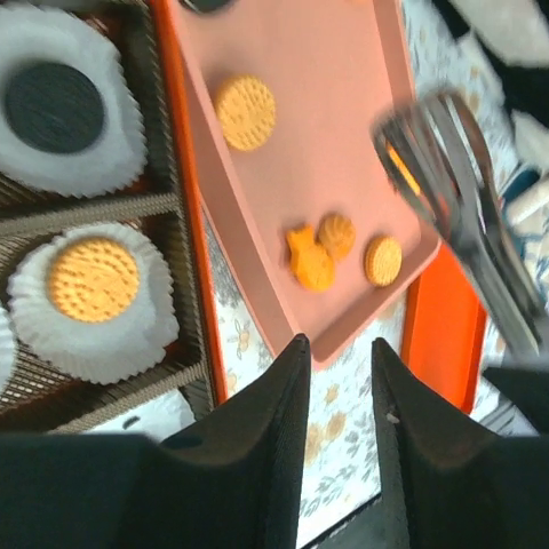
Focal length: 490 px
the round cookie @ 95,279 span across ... 0.046 m
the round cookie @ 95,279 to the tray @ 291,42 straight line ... 0.217 m
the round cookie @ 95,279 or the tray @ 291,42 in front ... the round cookie
